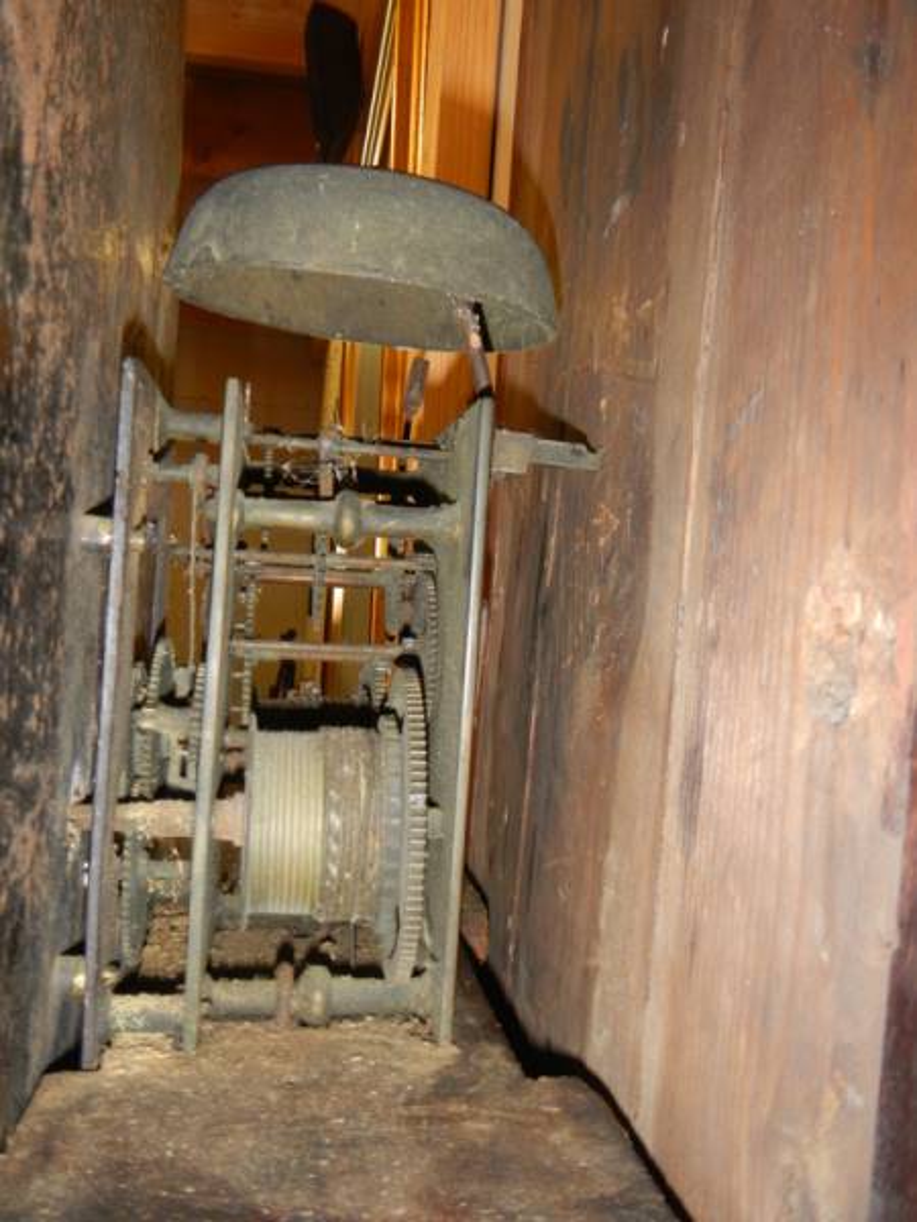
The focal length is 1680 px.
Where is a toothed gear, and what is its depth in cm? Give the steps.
Pixel: (412, 821)
Edges: (404, 980), (408, 667)
Apparent span = sqrt((408 - 404)^2 + (980 - 667)^2) = 313 px
True span ≈ 7.7 cm
Depth = focal length * true span / apparent span = 1680 * 7.7 / 313 = 41.3 cm
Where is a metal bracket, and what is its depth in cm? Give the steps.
Pixel: (538, 453)
Edges: (494, 451), (600, 459)
Apparent span = sqrt((600 - 494)^2 + (459 - 451)^2) = 106 px
True span ≈ 2.7 cm
Depth = focal length * true span / apparent span = 1680 * 2.7 / 106 = 42.8 cm
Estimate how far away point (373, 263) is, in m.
0.383
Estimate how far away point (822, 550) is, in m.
0.327
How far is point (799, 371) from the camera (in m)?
0.337
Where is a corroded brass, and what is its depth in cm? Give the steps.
Pixel: (361, 259)
Edges: (182, 235), (549, 284)
Apparent span = sqrt((549 - 182)^2 + (284 - 235)^2) = 370 px
True span ≈ 8.7 cm
Depth = focal length * true span / apparent span = 1680 * 8.7 / 370 = 39.5 cm
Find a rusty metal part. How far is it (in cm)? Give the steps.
Pixel: (111, 715)
Edges: (86, 1064), (129, 361)
Apparent span = sqrt((129 - 86)^2 + (1064 - 361)^2) = 704 px
True span ≈ 16.1 cm
Depth = focal length * true span / apparent span = 1680 * 16.1 / 704 = 38.4 cm
